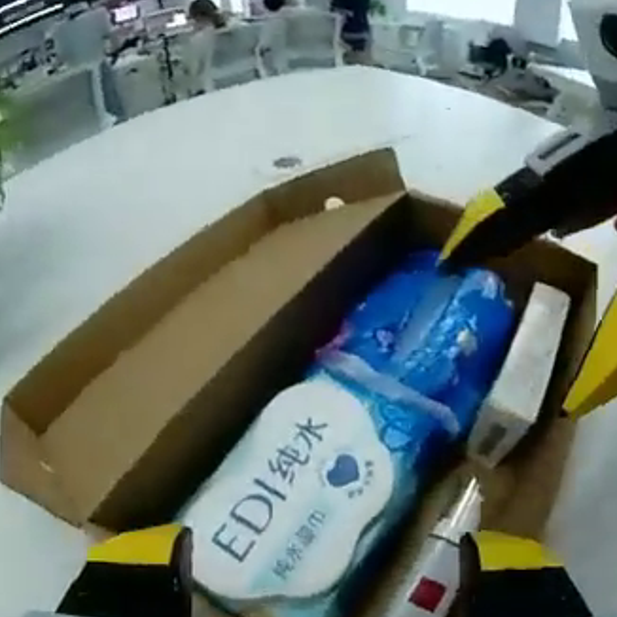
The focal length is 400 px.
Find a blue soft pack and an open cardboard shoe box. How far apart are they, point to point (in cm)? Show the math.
Blue soft pack: at (441, 334), depth ~ 22.4 cm
Open cardboard shoe box: at (101, 423), depth ~ 20.4 cm
Difference across the image ~ 20.1 cm
Depth difference = 22.4 - 20.4 = 2.0 cm
Straight-line distance = sqrt(difference across the image**2 + depth difference**2) = sqrt(20.1**2 + 2.0**2) = 20.2 cm
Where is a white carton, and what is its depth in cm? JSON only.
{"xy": [527, 371], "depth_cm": 20.1}
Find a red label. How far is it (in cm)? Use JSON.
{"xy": [423, 589], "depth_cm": 16.8}
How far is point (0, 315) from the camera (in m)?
0.353
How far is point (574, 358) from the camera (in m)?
0.197
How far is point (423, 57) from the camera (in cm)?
293.4
